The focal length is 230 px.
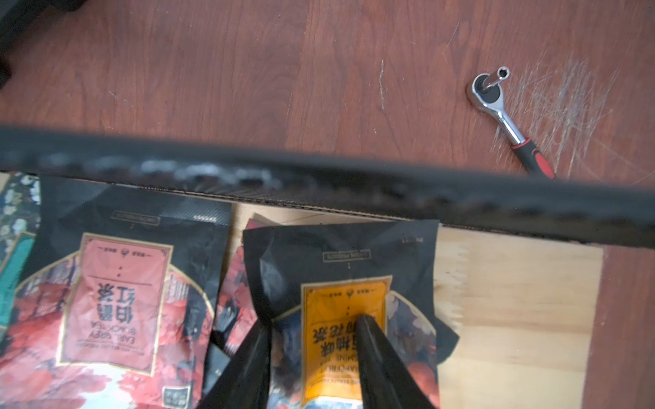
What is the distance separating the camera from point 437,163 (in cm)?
27.2

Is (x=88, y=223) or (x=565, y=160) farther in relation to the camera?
(x=565, y=160)

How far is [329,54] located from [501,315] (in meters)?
0.273

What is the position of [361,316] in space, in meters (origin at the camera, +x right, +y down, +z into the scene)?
(0.017, 0.043, 0.092)

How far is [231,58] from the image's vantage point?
263 mm

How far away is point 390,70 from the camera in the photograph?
268 millimetres

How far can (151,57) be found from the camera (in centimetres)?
26.0

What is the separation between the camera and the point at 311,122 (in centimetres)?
26.8

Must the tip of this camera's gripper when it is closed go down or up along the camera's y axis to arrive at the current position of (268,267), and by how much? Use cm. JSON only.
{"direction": "up", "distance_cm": 2.8}

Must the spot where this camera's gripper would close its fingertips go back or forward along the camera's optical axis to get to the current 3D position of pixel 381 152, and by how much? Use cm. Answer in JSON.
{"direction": "forward", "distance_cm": 17.6}

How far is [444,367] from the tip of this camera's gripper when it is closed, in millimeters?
60

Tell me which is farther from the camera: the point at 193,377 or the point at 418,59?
the point at 418,59

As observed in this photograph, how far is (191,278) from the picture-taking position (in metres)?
0.096

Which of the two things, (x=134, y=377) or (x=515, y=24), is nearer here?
(x=134, y=377)

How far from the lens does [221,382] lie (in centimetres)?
6.0

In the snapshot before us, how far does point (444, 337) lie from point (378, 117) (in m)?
0.225

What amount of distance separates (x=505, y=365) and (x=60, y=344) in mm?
188

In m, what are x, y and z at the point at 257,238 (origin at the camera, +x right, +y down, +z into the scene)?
(-0.024, 0.013, 0.090)

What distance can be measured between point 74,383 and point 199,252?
0.223 ft

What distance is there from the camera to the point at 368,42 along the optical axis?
0.266 metres

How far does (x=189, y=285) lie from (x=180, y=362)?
0.095ft

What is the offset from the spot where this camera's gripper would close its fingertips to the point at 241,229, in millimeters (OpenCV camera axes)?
(-35, -39, 5)

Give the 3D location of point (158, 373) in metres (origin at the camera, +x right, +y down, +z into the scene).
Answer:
(-0.065, 0.065, 0.093)

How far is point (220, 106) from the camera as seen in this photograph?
0.867 feet

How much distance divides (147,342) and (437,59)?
0.343m
